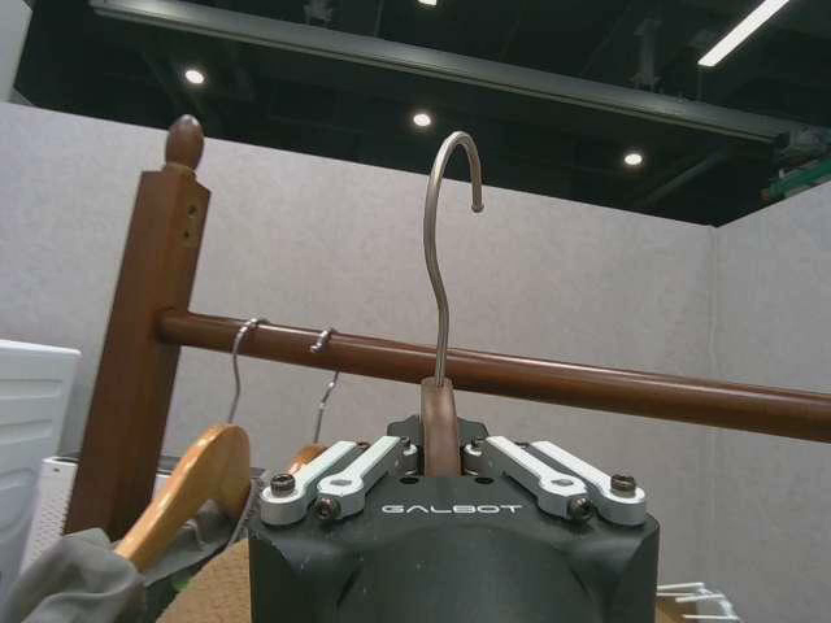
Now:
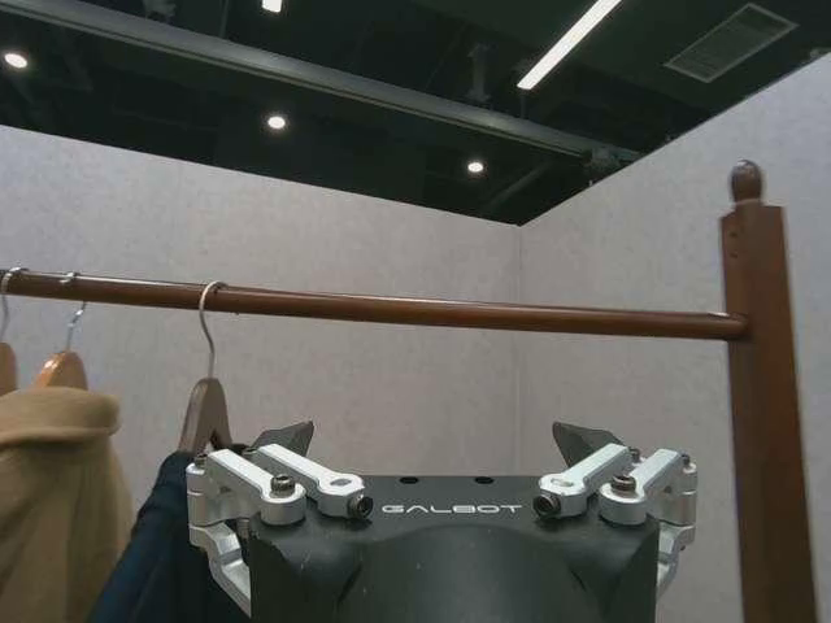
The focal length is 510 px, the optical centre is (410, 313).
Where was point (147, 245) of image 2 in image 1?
[311, 250]
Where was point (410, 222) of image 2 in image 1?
[585, 223]
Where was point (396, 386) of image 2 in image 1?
[565, 408]
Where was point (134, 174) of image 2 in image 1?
[300, 177]
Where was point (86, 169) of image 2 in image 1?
[257, 173]
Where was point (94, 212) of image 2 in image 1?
[263, 216]
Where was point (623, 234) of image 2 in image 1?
out of view
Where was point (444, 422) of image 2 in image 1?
[620, 453]
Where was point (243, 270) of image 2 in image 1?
[404, 276]
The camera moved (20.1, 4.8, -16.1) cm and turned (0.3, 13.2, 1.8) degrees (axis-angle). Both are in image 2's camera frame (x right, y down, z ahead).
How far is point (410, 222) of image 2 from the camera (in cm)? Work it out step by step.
Match in image 1: (585, 223)
Lens distortion: small
With the camera's turn undone = (585, 223) rotated by (-0.3, -13.2, -1.8) degrees = (459, 227)
Shift in x = 459 - 410 = 49 px
Pixels from centre = 459 - 410 = 49 px
Depth = (focal length * move right - pixels from centre * move ahead) / shift = (510 * 20.1 - 49 * (-16.1)) / 49 = (10251 - (-788.9)) / 49 = 11039.9 / 49 = 225.3 cm
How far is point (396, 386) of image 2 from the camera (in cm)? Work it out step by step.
Match in image 1: (565, 408)
Lens distortion: small
With the camera's turn undone = (565, 408) rotated by (-0.3, -13.2, -1.8) degrees = (446, 404)
Shift in x = 446 - 396 = 50 px
Pixels from centre = 446 - 410 = 36 px
Depth = (focal length * move right - pixels from centre * move ahead) / shift = (510 * 20.1 - 36 * (-16.1)) / 50 = (10251 - (-579.6)) / 50 = 10830.6 / 50 = 216.6 cm
